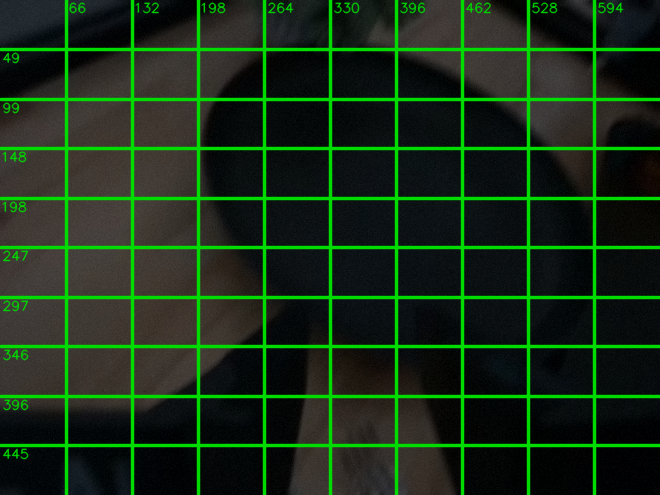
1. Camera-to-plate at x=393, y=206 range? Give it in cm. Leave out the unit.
29.1
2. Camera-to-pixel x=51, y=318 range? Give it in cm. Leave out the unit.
19.6
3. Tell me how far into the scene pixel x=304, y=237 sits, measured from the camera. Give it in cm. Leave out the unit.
25.5
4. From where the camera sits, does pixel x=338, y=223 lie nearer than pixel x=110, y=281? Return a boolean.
false
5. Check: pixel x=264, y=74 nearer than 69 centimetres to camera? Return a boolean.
true
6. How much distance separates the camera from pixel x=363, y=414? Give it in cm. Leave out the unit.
21.5
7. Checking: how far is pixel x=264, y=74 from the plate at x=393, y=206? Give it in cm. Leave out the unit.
12.1
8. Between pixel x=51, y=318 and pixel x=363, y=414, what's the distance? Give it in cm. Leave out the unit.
15.0
